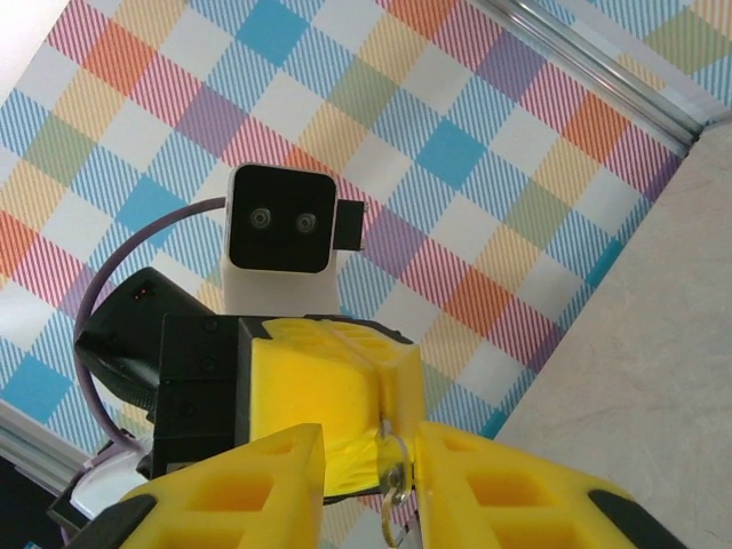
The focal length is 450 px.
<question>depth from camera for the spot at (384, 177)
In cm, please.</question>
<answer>73.8</answer>
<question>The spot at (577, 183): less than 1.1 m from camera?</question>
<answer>Yes.</answer>
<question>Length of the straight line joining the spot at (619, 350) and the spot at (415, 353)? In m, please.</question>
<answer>0.525</answer>
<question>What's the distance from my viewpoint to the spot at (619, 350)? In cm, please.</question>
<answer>55.0</answer>
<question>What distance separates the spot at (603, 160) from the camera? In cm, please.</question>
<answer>75.0</answer>
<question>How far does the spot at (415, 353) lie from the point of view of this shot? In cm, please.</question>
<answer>12.7</answer>
